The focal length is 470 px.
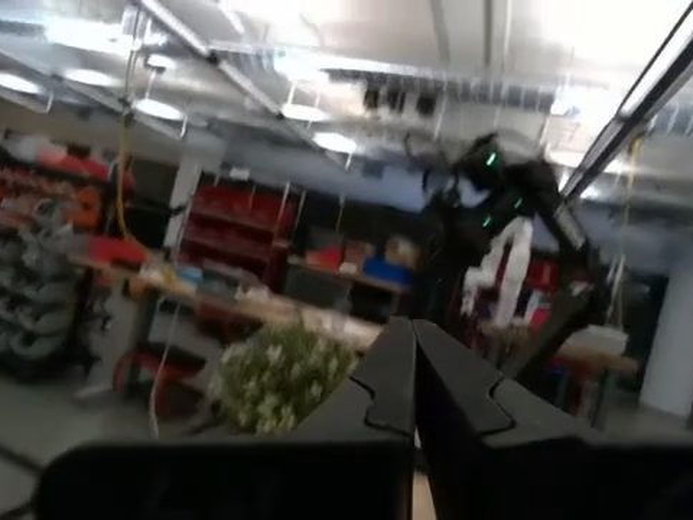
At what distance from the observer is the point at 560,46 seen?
10.559 ft

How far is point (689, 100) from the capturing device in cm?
313.2

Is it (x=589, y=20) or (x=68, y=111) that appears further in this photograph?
(x=68, y=111)

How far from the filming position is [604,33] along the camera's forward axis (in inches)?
117.39

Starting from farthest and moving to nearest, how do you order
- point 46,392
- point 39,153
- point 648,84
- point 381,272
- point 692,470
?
point 381,272
point 39,153
point 46,392
point 648,84
point 692,470

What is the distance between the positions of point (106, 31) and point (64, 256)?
258.3 centimetres

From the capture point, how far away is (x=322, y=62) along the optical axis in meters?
4.007

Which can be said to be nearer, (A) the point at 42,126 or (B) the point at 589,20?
(B) the point at 589,20

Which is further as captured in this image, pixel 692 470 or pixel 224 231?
pixel 224 231

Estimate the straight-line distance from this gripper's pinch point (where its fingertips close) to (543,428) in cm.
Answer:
5.2

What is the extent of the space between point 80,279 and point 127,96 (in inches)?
116.66

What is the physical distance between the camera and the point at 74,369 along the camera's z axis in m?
3.356

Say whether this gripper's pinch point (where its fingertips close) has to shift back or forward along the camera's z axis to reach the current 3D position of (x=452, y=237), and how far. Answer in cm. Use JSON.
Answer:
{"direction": "forward", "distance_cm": 55.1}

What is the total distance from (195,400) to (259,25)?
3.020 metres

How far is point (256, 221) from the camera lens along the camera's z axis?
529.2 centimetres

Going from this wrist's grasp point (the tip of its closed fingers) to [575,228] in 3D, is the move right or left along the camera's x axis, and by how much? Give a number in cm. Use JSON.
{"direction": "right", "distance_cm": 36.6}

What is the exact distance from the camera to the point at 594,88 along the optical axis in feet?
11.385

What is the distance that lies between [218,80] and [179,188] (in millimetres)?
1316

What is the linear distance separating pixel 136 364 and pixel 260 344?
120.06 inches

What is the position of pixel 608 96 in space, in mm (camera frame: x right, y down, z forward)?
(2003, -1251, 3458)

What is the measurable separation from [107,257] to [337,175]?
2791 mm

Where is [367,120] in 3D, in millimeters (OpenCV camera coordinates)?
(215, -1385, 4662)

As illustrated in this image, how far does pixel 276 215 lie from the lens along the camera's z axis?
208.20 inches

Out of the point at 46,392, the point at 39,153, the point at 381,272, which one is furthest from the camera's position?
the point at 381,272

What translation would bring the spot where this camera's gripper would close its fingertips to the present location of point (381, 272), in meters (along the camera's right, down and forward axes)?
(0.380, 0.116, 5.025)

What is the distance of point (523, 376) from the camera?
2.505 feet

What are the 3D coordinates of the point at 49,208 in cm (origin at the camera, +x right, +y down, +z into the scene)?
(-190.6, -32.9, 308.9)
